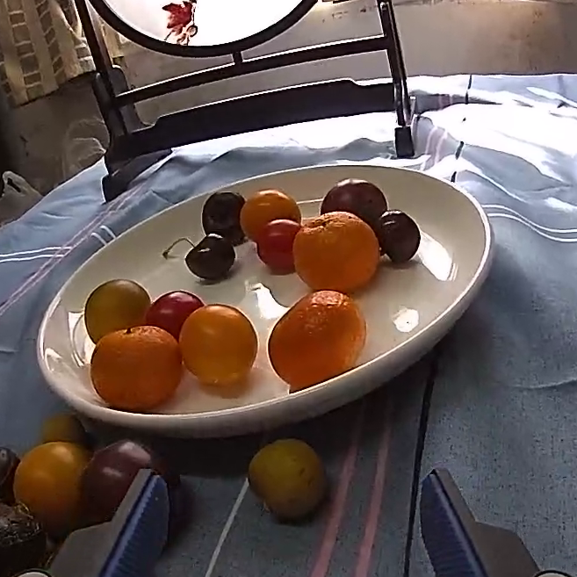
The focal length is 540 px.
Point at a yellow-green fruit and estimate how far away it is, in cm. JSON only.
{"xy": [284, 472], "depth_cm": 18.4}
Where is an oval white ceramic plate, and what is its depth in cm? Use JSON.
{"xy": [412, 302], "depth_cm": 27.0}
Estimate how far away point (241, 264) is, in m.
0.351
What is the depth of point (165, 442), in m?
0.235
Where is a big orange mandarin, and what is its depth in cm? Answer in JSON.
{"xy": [319, 337], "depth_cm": 21.6}
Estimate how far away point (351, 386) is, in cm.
19.4
